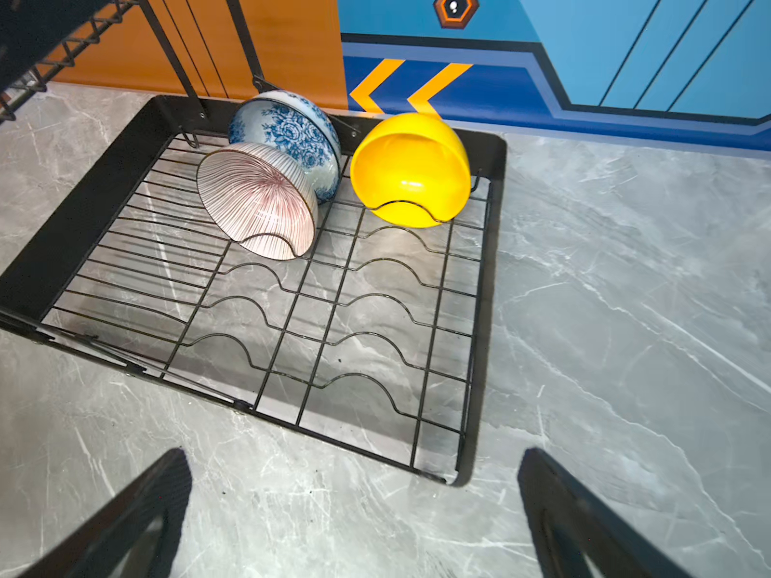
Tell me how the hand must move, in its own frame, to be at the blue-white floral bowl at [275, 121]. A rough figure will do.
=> left by 84 millimetres / up by 73 millimetres / forward by 316 millimetres
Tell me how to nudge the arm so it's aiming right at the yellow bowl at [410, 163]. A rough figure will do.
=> right by 55 millimetres / up by 39 millimetres
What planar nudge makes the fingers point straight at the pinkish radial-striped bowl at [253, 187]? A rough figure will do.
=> left by 104 millimetres / up by 17 millimetres
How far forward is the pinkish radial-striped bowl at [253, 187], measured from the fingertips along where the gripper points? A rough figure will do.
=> roughly 274 millimetres
